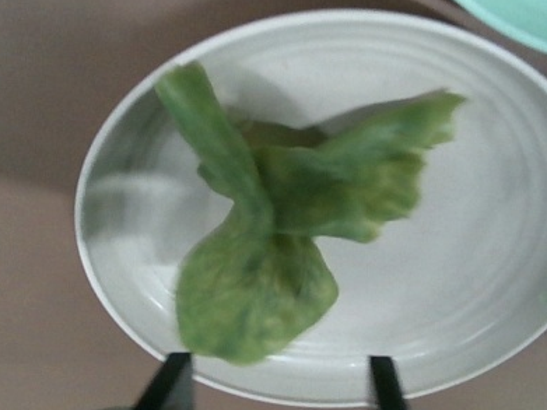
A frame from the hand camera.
[request] camera view, up or down, to get the fingers pointed at the point at pixel (505,230)
Use a full sentence.
[reply] To aim directly at the point at pixel (505,230), the end effector must shift, in its own camera frame, up.
[request] Horizontal and vertical move so the jaws point at the lettuce at pixel (267,230)? Roughly is fine. Use a full sentence.
[reply] Centering the claw on the lettuce at pixel (267,230) means moving it 0.00 metres left and 0.05 metres up.
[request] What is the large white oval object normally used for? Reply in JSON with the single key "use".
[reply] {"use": "holding or serving food"}
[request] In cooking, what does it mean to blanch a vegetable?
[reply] Boil it briefly, then cool it quickly
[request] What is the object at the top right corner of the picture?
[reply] It is the edge of a rounded, pale teal object, probably a dish, that is mostly out of view.
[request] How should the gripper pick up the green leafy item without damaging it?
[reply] Close the fingers gently around a thick, bunched part so the leaf isn't crushed or torn.
